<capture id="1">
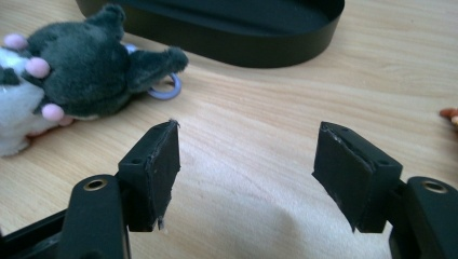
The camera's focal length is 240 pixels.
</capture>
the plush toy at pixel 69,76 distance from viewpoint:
13.0 cm.
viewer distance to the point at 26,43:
13.5 cm.
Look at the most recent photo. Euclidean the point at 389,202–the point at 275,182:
6.8 cm.
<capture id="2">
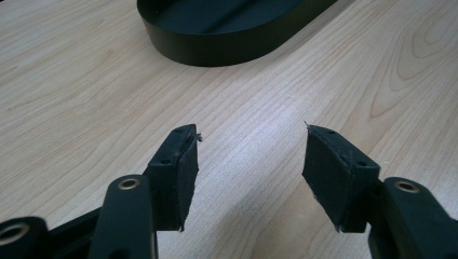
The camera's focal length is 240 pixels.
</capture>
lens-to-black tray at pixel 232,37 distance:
17.9 cm.
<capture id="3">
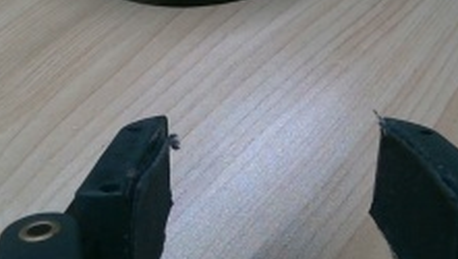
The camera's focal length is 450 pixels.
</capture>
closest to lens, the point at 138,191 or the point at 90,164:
The point at 138,191.
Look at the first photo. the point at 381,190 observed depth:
6.8 cm.
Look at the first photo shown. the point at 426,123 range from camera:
16.0 cm.
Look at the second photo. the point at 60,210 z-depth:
14.1 cm.
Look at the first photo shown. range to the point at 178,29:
19.7 cm.
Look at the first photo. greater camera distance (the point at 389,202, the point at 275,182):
The point at 275,182.
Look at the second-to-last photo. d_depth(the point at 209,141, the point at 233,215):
2.9 cm.
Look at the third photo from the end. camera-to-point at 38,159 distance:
14.1 cm.
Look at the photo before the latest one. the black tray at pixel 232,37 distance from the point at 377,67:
11.5 cm.
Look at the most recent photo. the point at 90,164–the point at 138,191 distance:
8.8 cm.
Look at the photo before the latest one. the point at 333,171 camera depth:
7.8 cm.
